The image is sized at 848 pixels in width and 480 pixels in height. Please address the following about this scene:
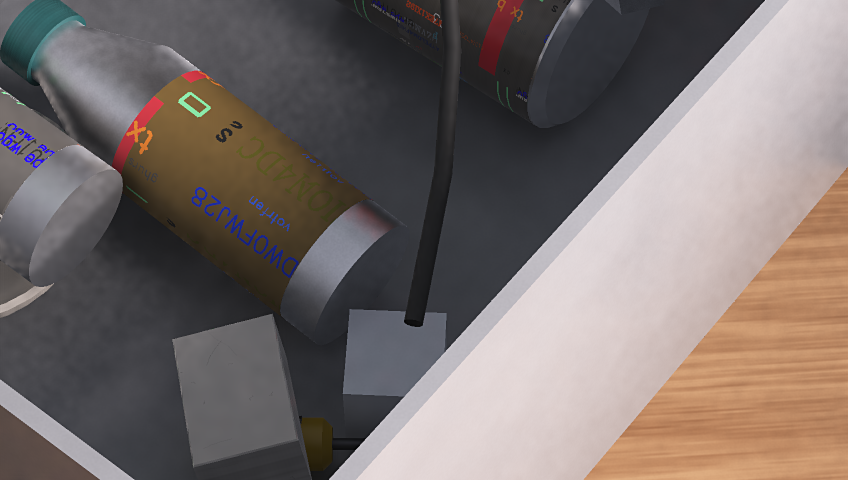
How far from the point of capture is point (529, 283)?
63.3 centimetres

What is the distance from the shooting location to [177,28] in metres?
0.893

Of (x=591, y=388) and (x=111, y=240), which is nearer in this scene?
(x=591, y=388)

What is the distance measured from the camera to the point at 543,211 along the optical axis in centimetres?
84.6

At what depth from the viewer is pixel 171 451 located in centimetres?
79.5

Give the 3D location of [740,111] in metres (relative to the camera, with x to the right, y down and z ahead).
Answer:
(0.095, -0.038, 0.706)

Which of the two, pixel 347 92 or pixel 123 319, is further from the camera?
pixel 347 92

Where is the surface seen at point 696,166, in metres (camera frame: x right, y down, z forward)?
(0.081, -0.022, 0.699)

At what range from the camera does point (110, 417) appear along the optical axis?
2.631 feet

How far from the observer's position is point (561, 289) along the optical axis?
0.656 meters

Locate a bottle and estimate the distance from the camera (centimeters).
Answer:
(212, 169), 78.8 centimeters

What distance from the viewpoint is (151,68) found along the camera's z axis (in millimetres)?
804

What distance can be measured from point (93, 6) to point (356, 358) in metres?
0.206

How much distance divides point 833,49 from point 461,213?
0.158 metres

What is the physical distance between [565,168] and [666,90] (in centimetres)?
5.2

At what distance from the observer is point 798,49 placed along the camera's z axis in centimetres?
72.1

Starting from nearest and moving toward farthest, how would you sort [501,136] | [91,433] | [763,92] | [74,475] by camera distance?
[74,475]
[763,92]
[91,433]
[501,136]

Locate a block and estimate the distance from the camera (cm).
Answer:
(240, 403), 75.1 cm

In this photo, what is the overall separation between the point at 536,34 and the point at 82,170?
0.163 m
